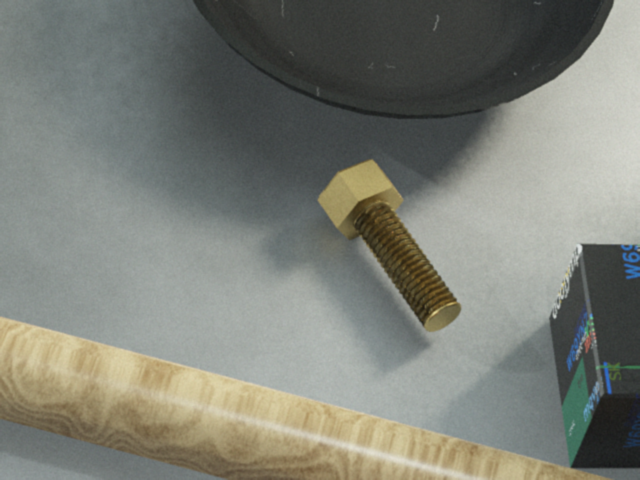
Query: If I'm looking through this camera, how far away is the spot at pixel 243,182? Round it. Answer in a sentence.
Result: The camera's distance to the spot at pixel 243,182 comes out to 65 centimeters.
Query: What's the z-distance of the bolt @ 389,240 from the camera? Round it. Answer in a sentence.
Result: The estimated depth of the bolt @ 389,240 from the camera is 63 centimeters.
Query: Estimate the distance between the camera and the spot at pixel 639,473. Round it. Answer in a sentence.
Result: The camera sees the spot at pixel 639,473 at a depth of 61 centimeters.
Query: What's the depth to the spot at pixel 312,7? Round it. Answer in a sentence.
Result: The photo places the spot at pixel 312,7 at a depth of 69 centimeters.
Query: camera to the spot at pixel 605,436 distance pls
Round it. Answer in a sentence.
Result: The estimated depth of the spot at pixel 605,436 from the camera is 60 centimeters.
Query: Camera-to-spot at pixel 102,378 range? Round it. Tell me briefly.
Result: The depth of the spot at pixel 102,378 is 58 centimeters.
Query: Measure the spot at pixel 243,182 to the bolt @ 389,240, straight line. Round it. Answer in a sentence.
Result: The spot at pixel 243,182 and the bolt @ 389,240 are 5 centimeters apart.
